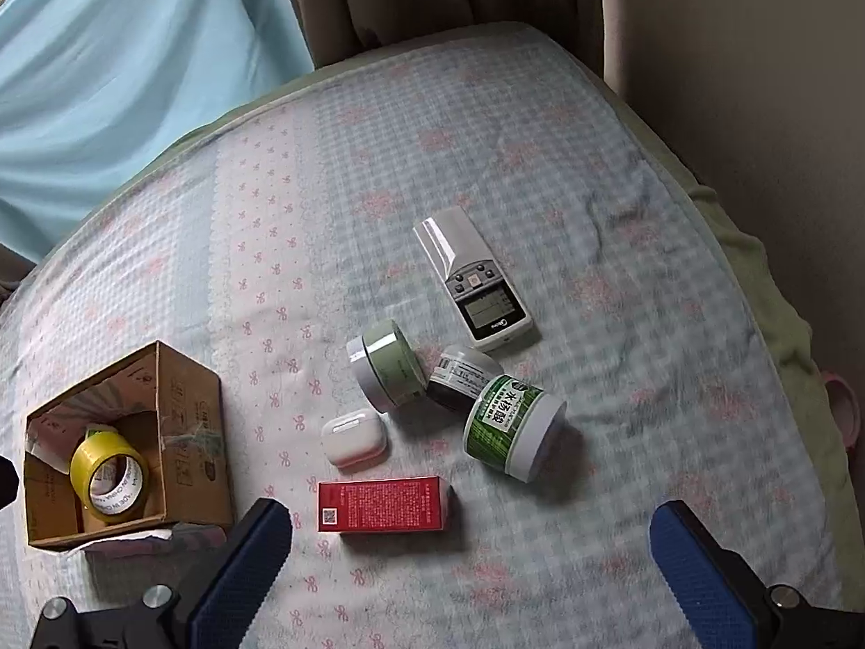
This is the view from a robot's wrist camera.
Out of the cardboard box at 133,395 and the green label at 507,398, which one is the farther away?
the cardboard box
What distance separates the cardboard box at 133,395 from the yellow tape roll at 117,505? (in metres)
0.127 m
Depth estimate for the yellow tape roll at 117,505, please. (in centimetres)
34.5 cm
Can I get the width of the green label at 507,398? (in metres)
0.033 m
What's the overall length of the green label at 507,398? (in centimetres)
6.4 cm
